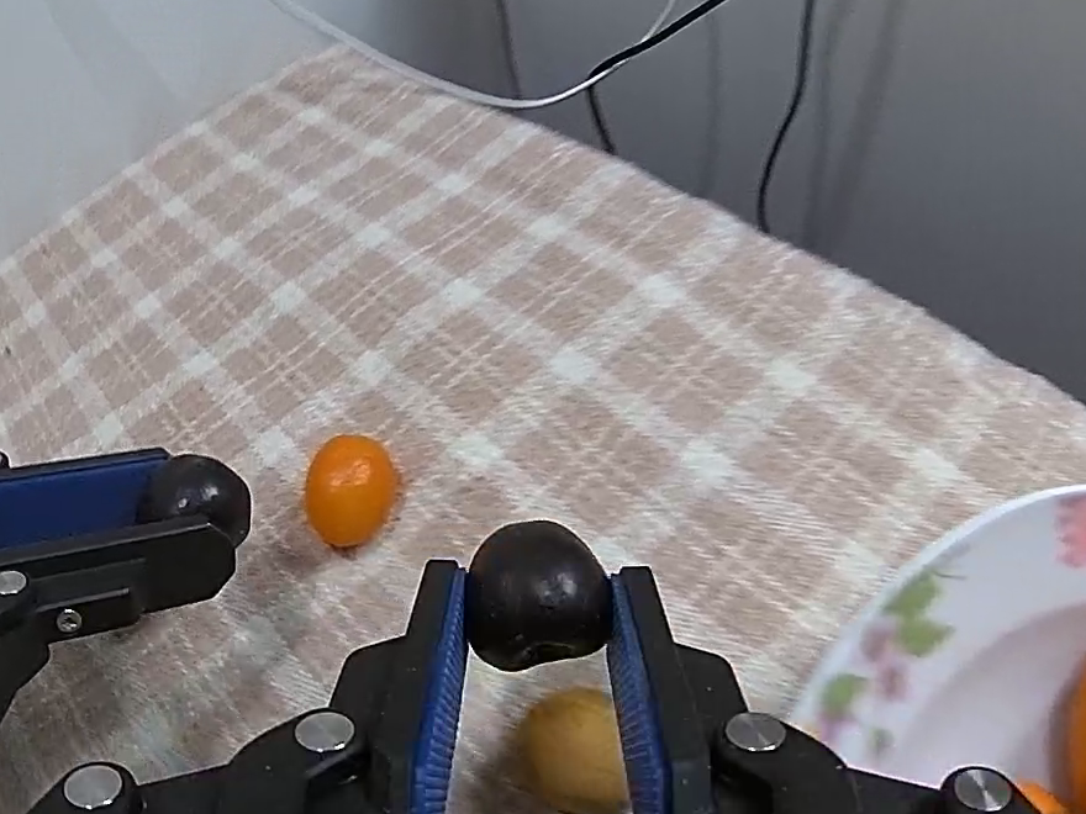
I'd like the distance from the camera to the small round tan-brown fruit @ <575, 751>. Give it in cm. Approximately 13.4 centimetres.
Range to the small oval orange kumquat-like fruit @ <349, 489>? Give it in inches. Approximately 7.3 inches.
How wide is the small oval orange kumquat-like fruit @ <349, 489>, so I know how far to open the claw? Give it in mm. Approximately 25 millimetres.
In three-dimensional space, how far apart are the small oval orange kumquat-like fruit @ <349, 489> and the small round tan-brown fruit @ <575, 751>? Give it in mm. Approximately 86 millimetres.
